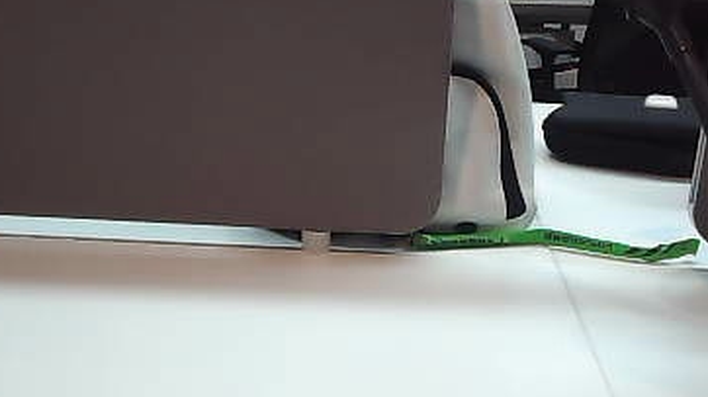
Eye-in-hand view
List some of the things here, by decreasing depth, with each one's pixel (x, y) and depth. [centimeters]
black office chair: [558, 51]; 344.2 cm
black pouch: [626, 133]; 100.2 cm
green lanyard: [513, 237]; 76.2 cm

